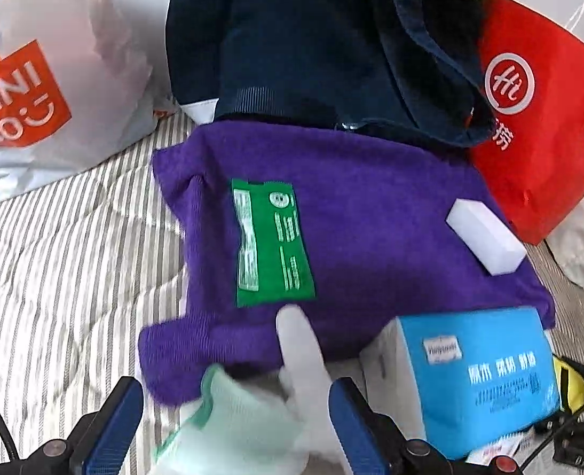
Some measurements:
Q1. Find the depth of the spot at pixel (6, 316).
A1. around 6.6 inches

Q2. Can you tell if the spot at pixel (481, 111) is more than 19 inches away from the camera?
A2. no

Q3. Which is farther from the spot the photo was taken from, the spot at pixel (467, 107) or the spot at pixel (50, 98)?
A3. the spot at pixel (467, 107)

Q4. Please tell me the depth of the spot at pixel (108, 64) as seen from the camera.
A4. around 8.3 inches

